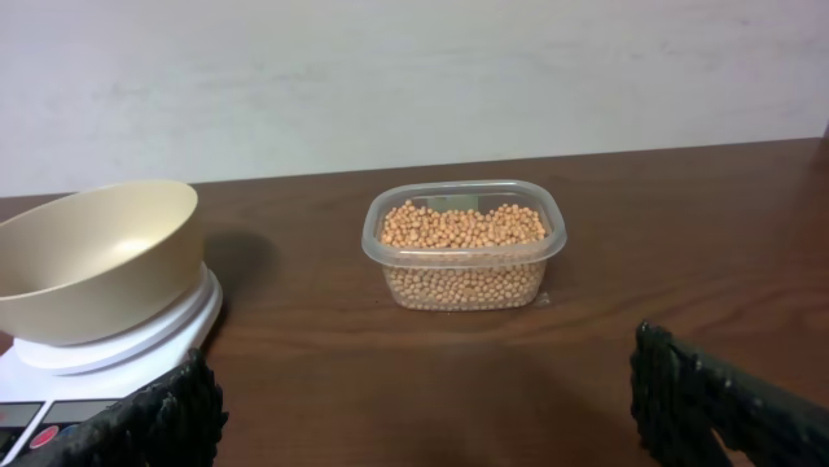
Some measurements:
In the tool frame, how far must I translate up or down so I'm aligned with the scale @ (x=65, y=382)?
The gripper should go 14.8cm down.
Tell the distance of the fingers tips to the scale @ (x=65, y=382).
The gap is 32.4cm.
